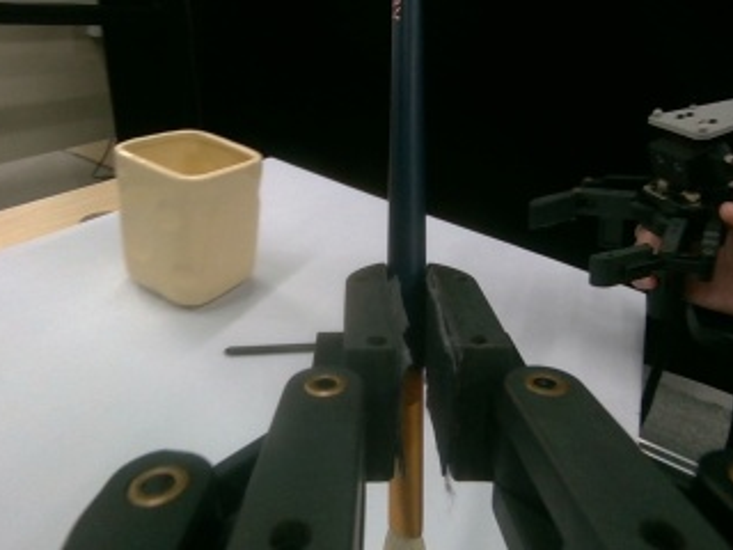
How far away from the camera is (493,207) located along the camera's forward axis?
1022 mm

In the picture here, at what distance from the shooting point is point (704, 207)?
34.2 cm

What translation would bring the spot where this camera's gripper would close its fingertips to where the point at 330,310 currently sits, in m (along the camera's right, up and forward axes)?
(-0.038, -0.023, 0.297)

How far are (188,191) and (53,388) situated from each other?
0.144 metres

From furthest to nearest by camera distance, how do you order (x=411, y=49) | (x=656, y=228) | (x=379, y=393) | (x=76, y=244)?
(x=76, y=244), (x=656, y=228), (x=411, y=49), (x=379, y=393)

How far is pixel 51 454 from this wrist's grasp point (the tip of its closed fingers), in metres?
0.241

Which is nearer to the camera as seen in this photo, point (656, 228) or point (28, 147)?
point (656, 228)

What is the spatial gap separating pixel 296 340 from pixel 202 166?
162mm

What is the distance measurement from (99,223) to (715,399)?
1.769 m

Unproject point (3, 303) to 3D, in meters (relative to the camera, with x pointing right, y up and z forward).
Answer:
(-0.256, -0.020, 0.342)

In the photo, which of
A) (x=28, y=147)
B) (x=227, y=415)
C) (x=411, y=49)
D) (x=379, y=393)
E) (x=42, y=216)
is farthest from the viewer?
(x=28, y=147)

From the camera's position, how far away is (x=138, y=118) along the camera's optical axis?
1273 millimetres

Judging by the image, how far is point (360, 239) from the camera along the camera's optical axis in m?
0.525

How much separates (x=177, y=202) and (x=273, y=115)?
93.0 cm

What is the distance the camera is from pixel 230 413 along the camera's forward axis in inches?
11.84

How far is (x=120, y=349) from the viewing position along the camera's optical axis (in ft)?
1.072

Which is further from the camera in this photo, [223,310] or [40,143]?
[40,143]

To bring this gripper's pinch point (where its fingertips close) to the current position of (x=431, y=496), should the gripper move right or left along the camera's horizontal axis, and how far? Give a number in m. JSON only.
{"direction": "right", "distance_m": 0.028}

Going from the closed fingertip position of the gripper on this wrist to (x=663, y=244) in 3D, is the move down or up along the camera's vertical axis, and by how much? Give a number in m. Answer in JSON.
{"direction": "up", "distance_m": 0.027}

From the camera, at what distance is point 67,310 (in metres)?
0.349

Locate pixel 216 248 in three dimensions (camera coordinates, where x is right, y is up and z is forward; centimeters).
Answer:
(-10.9, 1.9, 35.8)

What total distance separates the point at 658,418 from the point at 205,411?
1.490 metres

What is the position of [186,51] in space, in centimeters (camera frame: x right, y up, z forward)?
(-44.5, 55.3, 121.2)

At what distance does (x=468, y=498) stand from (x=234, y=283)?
23.5cm

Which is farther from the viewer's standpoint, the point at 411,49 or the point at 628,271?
the point at 628,271

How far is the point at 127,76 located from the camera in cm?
120.4

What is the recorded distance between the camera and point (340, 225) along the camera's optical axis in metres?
0.544
